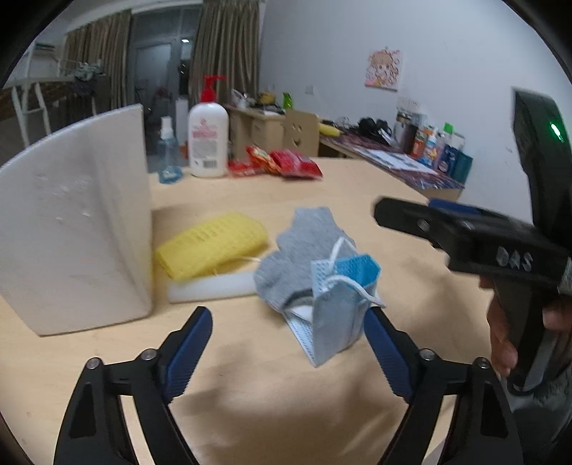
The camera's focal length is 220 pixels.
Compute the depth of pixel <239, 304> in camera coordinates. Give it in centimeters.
About 18.6 centimeters from the camera.

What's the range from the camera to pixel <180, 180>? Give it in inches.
Looks like 15.0 inches.

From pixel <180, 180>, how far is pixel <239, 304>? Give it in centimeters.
It comes to 31.5 centimeters.

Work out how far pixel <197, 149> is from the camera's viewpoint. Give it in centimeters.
It's roughly 35.3 centimeters from the lens.

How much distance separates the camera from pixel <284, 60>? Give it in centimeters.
The depth is 194.8 centimeters.

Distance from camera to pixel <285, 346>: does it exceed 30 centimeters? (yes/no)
no

